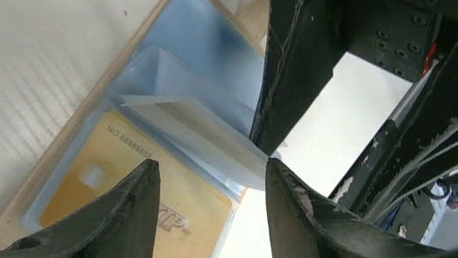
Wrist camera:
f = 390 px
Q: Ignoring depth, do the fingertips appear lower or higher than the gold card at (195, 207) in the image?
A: higher
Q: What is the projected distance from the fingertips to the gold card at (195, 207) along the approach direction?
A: 0.3in
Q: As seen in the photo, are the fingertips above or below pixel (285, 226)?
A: above
